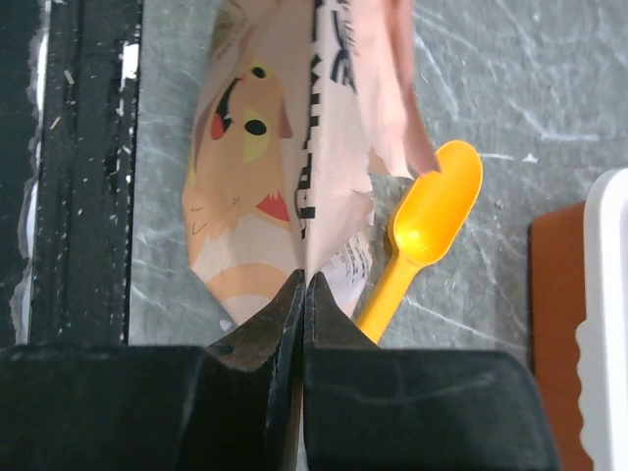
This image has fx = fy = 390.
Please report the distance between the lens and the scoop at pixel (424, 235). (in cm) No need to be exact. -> ~36 centimetres
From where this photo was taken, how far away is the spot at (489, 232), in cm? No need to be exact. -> ~42 centimetres
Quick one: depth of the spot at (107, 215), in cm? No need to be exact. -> ~29 centimetres
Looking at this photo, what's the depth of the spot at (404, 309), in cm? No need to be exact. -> ~38 centimetres
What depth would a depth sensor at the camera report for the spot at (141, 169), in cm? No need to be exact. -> ~30 centimetres
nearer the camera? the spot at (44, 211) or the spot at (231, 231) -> the spot at (231, 231)
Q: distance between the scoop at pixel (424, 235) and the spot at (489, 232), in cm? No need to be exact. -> ~10 centimetres
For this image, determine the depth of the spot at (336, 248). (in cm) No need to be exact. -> ~15 centimetres
